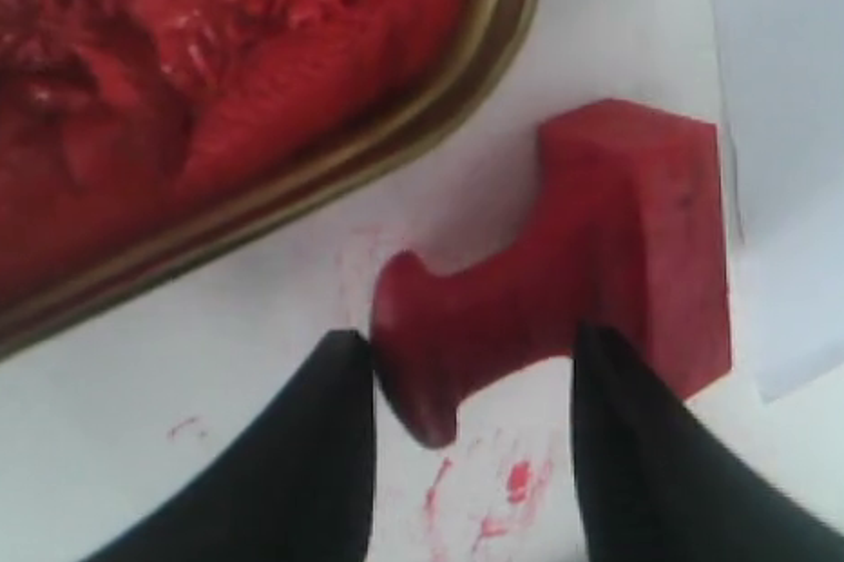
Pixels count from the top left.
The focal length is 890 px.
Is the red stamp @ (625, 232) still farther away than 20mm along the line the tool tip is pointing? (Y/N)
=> N
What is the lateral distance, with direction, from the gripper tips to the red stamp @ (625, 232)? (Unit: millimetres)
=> right: 21mm
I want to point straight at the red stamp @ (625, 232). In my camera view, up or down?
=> up
